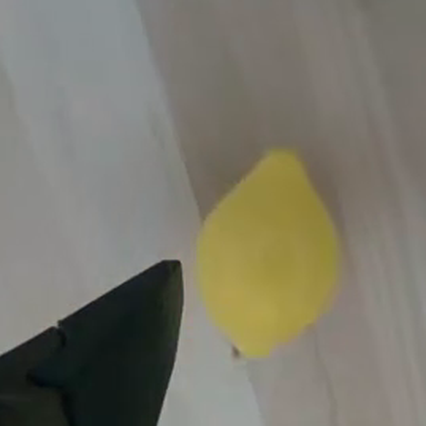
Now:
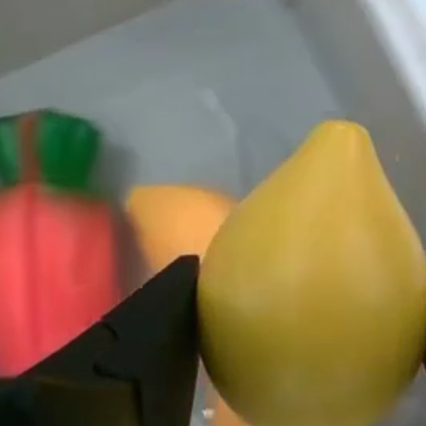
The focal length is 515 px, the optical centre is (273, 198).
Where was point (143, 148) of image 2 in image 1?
out of view
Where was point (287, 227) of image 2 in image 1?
moved
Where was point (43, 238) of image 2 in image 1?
out of view
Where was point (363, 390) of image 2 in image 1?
moved
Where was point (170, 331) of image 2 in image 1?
on the gripper
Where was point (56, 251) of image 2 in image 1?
out of view
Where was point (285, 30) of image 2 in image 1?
out of view
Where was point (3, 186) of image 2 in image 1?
out of view
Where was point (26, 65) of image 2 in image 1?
out of view
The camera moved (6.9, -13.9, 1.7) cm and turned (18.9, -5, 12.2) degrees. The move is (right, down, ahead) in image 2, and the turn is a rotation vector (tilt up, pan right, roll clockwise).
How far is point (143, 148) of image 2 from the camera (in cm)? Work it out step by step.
In image 1: out of view, so can't triangulate
Depth by eye ≈ 16.9 cm
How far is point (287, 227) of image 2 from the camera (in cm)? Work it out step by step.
In image 1: it moved, so can't triangulate
Depth by eye ≈ 8.4 cm
